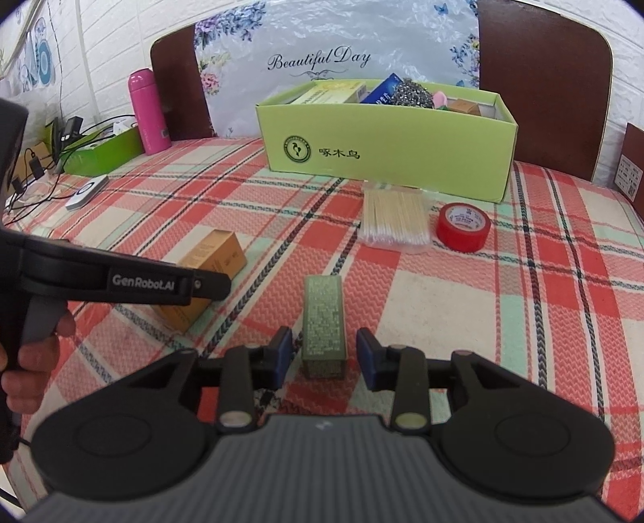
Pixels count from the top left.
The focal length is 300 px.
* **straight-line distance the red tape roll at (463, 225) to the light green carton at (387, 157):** 111 mm
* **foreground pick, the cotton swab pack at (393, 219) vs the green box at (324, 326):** The green box
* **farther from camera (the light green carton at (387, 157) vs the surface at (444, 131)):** The light green carton at (387, 157)
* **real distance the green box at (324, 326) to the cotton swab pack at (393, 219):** 131 mm
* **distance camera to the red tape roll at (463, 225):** 225 mm
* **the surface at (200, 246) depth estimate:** 209 mm
